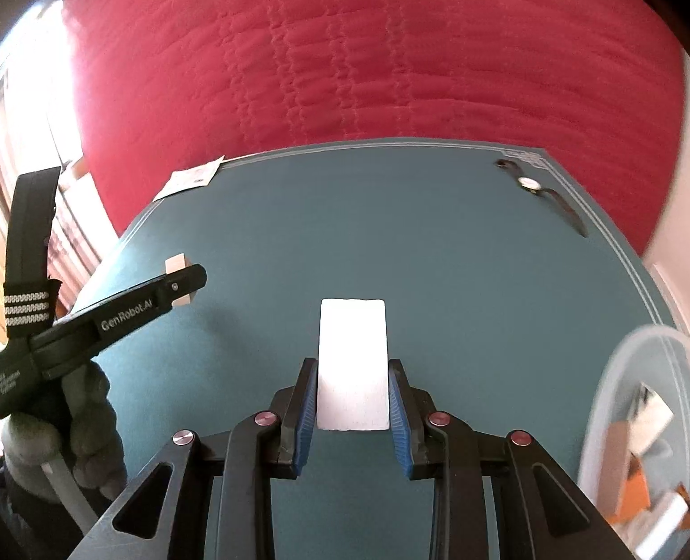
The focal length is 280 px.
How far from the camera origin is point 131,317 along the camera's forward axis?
0.347 feet

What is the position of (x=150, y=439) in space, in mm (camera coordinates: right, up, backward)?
(-147, -116, -144)

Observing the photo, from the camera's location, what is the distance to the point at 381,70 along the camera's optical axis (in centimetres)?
37.2

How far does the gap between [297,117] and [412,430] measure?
1.715ft

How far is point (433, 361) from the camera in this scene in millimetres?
166

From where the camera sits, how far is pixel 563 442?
0.357 feet

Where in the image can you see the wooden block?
(176,264)

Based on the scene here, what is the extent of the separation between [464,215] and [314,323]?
0.189m

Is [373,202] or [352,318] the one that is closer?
[352,318]

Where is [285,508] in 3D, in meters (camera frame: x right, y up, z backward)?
(-0.034, -0.126, -0.113)

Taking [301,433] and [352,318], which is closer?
[301,433]

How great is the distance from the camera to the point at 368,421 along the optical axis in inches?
3.86

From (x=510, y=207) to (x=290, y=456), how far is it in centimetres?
32.0

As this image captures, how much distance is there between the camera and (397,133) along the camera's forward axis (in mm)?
446

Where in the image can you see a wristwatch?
[531, 184]

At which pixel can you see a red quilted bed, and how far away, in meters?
[372,71], 0.376 meters

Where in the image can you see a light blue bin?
(618,394)

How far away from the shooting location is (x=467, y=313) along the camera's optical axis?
0.613 feet

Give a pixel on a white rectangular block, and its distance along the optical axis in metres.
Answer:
(353, 362), 0.108 metres

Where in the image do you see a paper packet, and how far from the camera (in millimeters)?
[193, 179], 450 millimeters

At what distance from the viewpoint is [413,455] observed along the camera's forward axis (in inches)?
2.44

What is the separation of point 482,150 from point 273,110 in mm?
378

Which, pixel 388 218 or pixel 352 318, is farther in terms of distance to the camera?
pixel 388 218
